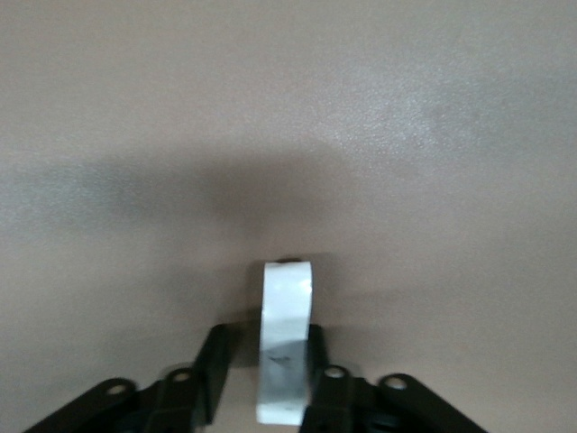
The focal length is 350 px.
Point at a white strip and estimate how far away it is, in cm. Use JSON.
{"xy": [287, 297], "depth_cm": 13.5}
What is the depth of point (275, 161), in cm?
14.0
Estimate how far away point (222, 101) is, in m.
0.137
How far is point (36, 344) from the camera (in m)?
0.156
